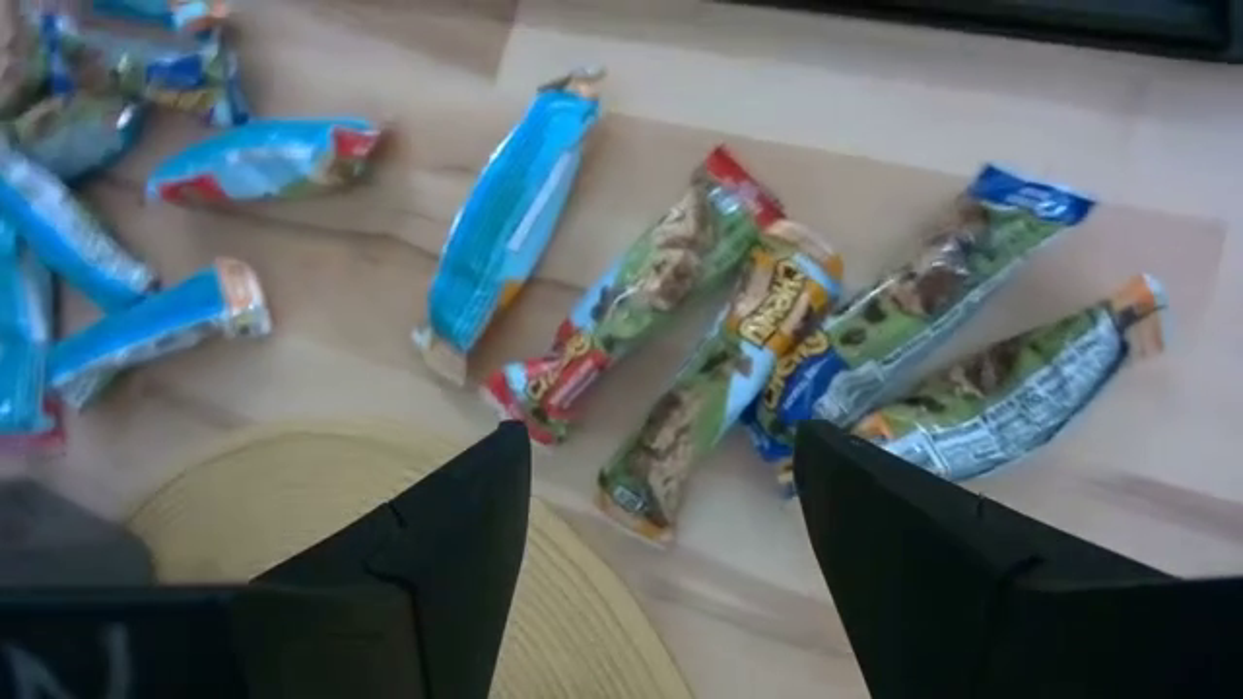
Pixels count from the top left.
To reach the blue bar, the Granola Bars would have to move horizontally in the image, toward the left.
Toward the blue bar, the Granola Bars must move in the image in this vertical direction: up.
